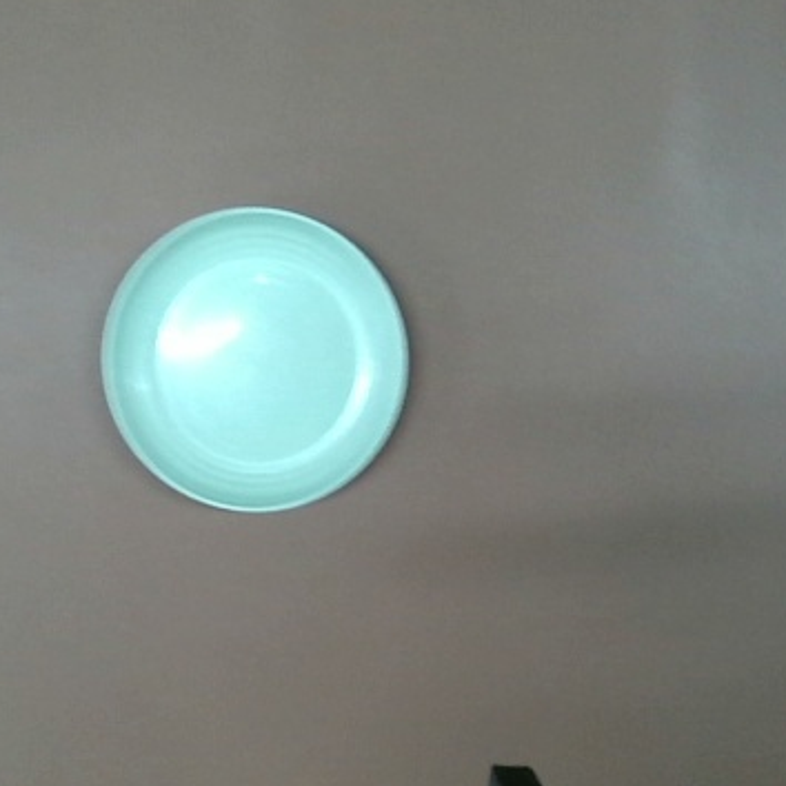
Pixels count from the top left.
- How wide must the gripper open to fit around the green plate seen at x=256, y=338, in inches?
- 7.9 inches
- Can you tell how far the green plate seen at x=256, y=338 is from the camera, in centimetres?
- 58.7 centimetres
